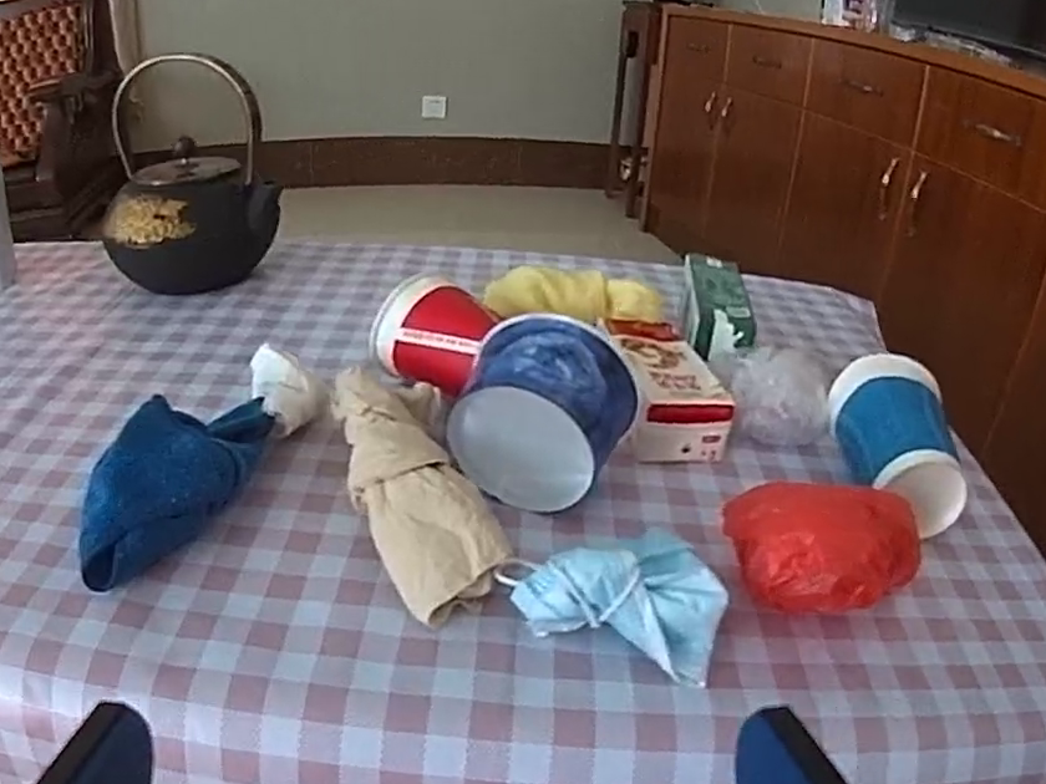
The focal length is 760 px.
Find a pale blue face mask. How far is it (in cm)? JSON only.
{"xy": [648, 589], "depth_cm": 27.3}
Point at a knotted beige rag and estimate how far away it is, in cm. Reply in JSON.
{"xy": [441, 544], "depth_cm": 29.6}
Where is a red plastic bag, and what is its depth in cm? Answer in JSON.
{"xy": [821, 549], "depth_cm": 25.9}
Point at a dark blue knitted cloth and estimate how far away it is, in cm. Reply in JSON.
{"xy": [171, 471], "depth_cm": 30.7}
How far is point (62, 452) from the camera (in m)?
0.39
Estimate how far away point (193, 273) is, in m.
0.55
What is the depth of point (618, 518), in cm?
35.1
